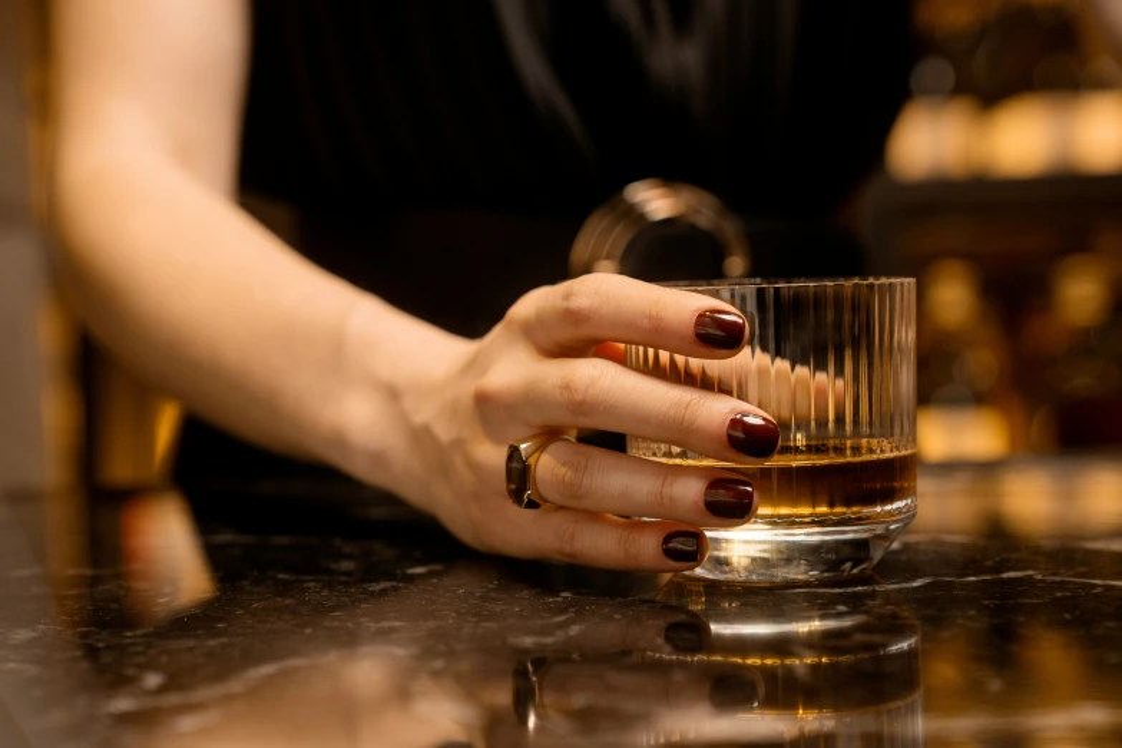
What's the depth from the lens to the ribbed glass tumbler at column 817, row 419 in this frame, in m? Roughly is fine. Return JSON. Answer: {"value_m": 0.54}
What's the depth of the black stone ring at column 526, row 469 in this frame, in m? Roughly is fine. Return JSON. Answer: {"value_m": 0.56}
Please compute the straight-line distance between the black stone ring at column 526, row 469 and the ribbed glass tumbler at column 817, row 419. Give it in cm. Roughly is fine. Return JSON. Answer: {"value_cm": 9}
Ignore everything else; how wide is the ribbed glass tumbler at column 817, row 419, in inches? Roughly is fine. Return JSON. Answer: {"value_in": 3}
